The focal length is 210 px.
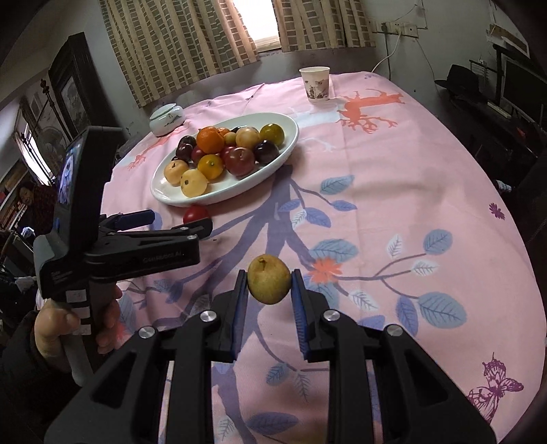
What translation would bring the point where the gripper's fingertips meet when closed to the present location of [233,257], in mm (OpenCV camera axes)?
(-39, -3, 77)

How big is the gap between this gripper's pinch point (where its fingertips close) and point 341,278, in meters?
0.063

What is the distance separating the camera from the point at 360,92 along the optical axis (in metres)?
0.407

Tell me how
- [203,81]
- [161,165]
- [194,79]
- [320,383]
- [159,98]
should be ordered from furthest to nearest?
[159,98] > [203,81] > [194,79] > [161,165] > [320,383]

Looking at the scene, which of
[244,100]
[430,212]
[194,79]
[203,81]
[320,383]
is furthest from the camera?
[203,81]

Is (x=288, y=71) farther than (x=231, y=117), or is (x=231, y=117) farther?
(x=288, y=71)

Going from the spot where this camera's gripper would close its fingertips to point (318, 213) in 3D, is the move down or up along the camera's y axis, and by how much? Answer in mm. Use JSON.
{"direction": "up", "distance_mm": 46}

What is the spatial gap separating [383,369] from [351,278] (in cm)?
10.5

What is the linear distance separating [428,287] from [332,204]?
130 millimetres

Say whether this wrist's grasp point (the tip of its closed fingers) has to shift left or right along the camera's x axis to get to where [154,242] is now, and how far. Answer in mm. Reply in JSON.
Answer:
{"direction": "left", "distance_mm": 80}

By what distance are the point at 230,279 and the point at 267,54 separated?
1.218m

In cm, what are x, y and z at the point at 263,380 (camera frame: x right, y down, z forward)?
(-0.5, 11.3, 12.0)

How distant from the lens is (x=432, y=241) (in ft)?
0.482

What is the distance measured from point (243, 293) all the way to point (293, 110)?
441 mm

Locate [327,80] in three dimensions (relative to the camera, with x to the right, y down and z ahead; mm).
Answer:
(132, -333, 395)

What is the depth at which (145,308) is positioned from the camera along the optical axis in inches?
7.29

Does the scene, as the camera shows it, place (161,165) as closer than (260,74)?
Yes

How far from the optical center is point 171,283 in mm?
200

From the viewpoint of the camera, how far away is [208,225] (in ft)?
0.652

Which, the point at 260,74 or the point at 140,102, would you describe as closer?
the point at 260,74

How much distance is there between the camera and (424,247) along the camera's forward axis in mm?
147

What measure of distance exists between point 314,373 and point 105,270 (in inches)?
5.91

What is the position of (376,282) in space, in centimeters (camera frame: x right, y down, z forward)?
(8.3, 4.7, 14.5)

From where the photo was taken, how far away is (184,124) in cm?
62.9

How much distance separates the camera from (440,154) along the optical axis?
207 millimetres

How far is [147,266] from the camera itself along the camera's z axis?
0.116 metres

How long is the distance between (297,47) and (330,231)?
1061mm
